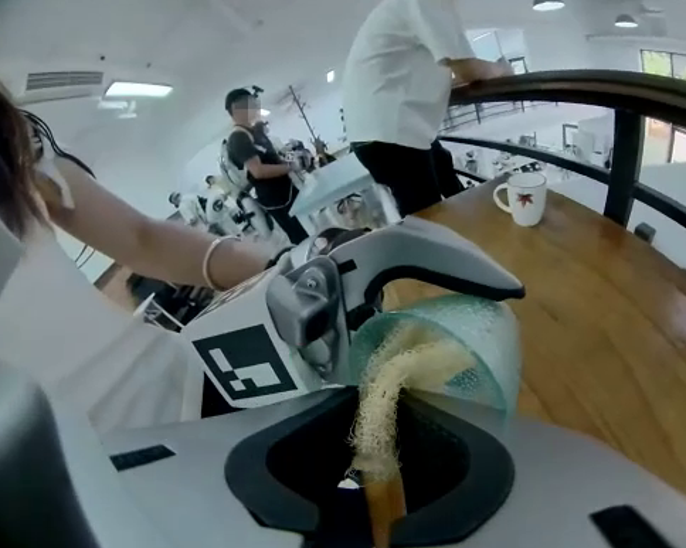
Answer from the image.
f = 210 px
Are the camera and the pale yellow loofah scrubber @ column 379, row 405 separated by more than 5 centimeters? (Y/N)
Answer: Y.
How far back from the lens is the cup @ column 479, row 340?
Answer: 8.7 centimeters, roughly.
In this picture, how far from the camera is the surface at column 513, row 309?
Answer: About 25.0 centimeters.
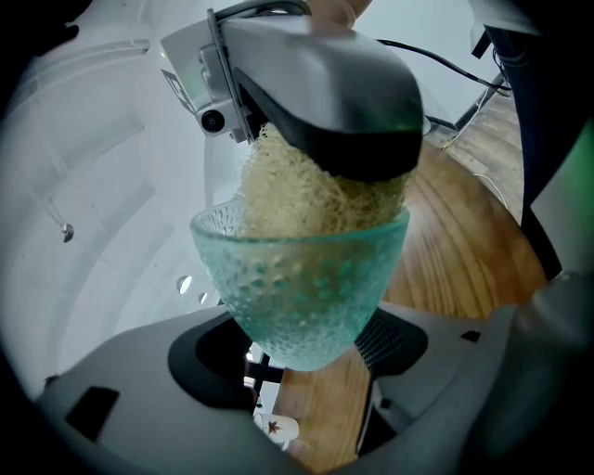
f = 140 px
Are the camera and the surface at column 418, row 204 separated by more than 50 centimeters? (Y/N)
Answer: N.
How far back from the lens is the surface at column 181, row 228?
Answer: 300.9 centimeters, roughly.
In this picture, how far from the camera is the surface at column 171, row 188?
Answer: About 202.9 centimeters.
